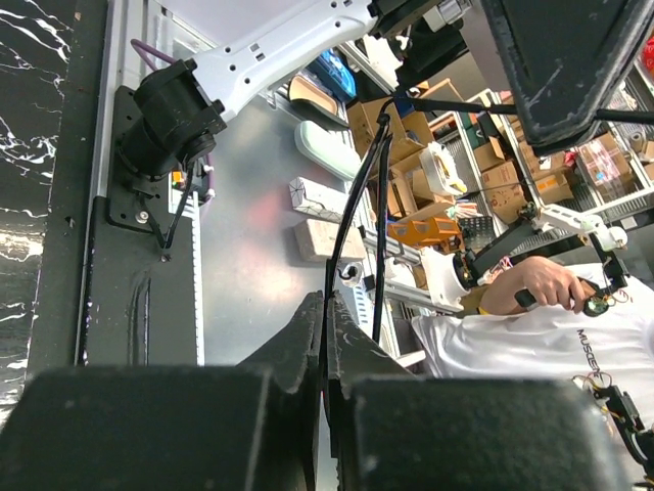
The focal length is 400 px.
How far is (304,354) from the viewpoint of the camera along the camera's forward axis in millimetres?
86

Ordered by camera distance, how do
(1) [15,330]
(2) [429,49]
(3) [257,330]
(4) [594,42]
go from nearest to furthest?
(4) [594,42]
(1) [15,330]
(3) [257,330]
(2) [429,49]

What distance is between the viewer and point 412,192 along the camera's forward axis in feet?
10.158

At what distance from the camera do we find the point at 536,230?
0.975 metres

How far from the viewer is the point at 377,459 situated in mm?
33

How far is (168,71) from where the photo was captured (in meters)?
0.385

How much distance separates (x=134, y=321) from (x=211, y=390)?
17.19 inches

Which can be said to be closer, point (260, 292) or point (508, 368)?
point (260, 292)

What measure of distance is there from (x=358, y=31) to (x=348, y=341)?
410mm

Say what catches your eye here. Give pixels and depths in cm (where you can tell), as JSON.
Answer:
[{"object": "dark lens", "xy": [572, 61], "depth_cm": 8.9}, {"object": "temple", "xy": [353, 204]}]

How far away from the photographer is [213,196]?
0.566m

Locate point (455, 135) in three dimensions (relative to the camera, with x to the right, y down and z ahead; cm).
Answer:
(130.6, -117.1, 409.3)

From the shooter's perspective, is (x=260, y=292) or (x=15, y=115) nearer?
(x=15, y=115)

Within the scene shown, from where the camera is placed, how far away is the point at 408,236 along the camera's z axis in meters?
2.637

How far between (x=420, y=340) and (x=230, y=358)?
68.1 cm

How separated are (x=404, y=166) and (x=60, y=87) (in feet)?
8.936

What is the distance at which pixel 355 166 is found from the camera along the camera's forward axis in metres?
0.874

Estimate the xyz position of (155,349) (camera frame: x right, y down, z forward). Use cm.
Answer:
(-18.4, 10.7, 42.3)
